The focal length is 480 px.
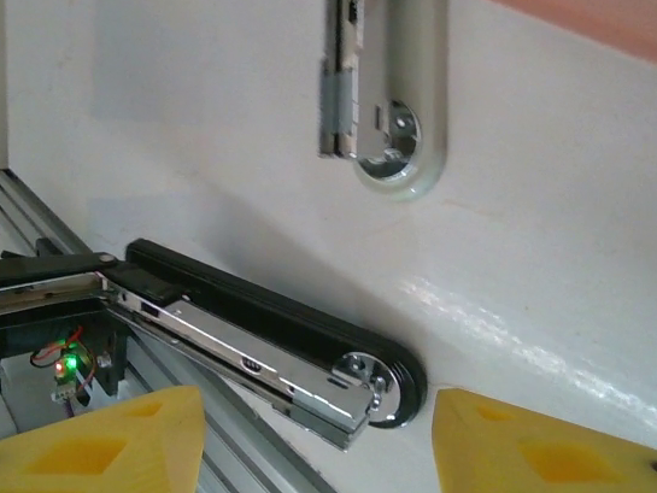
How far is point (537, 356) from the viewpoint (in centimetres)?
14.9

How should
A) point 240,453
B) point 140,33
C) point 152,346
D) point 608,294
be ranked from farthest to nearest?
point 152,346 → point 140,33 → point 240,453 → point 608,294

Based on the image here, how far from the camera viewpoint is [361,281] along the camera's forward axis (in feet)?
0.64

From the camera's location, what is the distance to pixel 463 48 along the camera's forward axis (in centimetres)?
15.3

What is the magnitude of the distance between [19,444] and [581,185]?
0.14 m

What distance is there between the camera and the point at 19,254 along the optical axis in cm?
56.0

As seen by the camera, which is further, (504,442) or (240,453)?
(240,453)

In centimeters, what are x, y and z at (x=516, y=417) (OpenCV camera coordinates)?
(3.0, 2.8, 7.8)

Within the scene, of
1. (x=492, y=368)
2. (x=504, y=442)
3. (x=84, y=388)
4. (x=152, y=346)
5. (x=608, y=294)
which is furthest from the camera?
(x=84, y=388)

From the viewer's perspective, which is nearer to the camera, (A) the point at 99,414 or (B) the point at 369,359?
(A) the point at 99,414

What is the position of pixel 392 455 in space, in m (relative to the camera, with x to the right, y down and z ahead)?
(0.026, 0.085, 0.194)

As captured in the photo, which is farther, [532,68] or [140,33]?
[140,33]

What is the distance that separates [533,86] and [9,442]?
15.0 centimetres

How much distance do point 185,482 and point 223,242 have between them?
7.28 inches

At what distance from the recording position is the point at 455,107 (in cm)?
15.8

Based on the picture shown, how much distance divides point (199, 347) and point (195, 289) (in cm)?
3.8

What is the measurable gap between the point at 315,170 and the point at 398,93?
5.6cm

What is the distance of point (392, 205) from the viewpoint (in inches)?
7.08

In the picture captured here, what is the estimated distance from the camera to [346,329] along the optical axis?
0.19 metres

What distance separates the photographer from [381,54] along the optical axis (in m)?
0.15

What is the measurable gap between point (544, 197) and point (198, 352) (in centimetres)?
14.3

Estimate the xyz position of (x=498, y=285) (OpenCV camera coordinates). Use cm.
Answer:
(5.5, 1.2, 15.5)

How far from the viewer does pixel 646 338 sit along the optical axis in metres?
0.13
